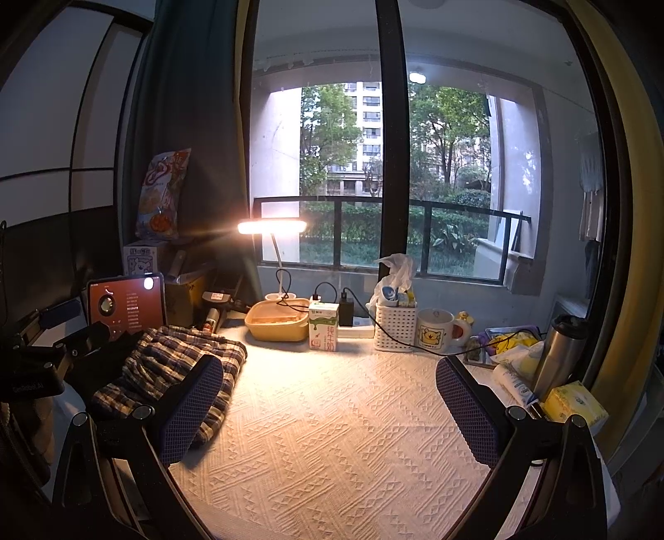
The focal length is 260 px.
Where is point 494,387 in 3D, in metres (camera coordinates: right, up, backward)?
(0.332, -0.207, -0.407)

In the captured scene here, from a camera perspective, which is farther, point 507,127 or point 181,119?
point 507,127

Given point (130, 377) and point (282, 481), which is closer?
point (282, 481)

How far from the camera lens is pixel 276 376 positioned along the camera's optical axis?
0.490 m

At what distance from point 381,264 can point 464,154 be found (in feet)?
6.976

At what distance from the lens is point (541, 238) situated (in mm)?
1566

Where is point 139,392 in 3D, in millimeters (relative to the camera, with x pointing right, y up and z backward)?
(-332, -188, -326)

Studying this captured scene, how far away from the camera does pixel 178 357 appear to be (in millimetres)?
416

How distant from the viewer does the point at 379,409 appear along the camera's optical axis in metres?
0.401

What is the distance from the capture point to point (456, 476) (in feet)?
0.809

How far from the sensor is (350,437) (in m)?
0.344

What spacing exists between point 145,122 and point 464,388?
3.332 ft

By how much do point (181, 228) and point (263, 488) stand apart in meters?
0.748

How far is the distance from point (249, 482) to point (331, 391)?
23.5cm

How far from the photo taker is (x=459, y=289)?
1.945 metres

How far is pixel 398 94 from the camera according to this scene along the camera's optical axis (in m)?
0.524

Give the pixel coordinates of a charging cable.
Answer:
(374,320)

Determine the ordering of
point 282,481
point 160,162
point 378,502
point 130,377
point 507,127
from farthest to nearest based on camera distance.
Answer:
point 507,127 > point 160,162 > point 130,377 > point 282,481 > point 378,502
